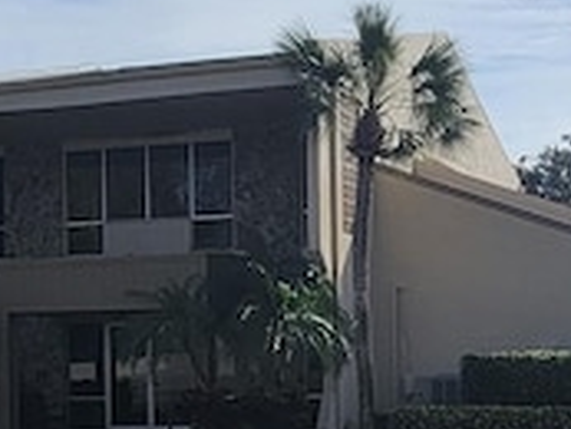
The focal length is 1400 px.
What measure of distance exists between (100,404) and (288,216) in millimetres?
4979

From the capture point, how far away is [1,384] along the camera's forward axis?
2400 cm

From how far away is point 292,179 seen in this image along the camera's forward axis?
24.9 metres

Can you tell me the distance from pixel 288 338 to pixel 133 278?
3.45 metres

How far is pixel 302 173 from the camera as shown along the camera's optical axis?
24.7m

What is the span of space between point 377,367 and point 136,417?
4.53 meters

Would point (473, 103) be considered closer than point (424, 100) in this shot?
No

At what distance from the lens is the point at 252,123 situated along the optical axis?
25.1 metres

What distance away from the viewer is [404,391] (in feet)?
84.7

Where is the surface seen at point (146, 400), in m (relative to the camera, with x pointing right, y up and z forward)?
(-2.53, -3.41, 25.41)

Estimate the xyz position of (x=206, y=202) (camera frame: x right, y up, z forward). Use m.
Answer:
(-1.44, 0.20, 25.45)

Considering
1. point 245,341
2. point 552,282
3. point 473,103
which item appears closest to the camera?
point 245,341

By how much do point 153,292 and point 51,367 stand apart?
4.30 m

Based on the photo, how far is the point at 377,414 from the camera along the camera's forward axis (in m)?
22.3

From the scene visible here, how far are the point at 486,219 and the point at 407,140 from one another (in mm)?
3354

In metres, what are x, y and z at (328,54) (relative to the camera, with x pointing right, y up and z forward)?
(0.67, 2.48, 21.95)

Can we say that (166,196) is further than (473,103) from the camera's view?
No

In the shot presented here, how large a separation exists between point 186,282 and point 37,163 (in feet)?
19.6

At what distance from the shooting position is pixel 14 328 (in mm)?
25671

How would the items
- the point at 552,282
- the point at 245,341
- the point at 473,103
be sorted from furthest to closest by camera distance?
the point at 473,103 > the point at 552,282 > the point at 245,341

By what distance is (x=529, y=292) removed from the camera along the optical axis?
25.6 metres

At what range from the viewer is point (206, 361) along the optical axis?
22073 millimetres

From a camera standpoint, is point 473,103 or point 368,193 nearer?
point 368,193
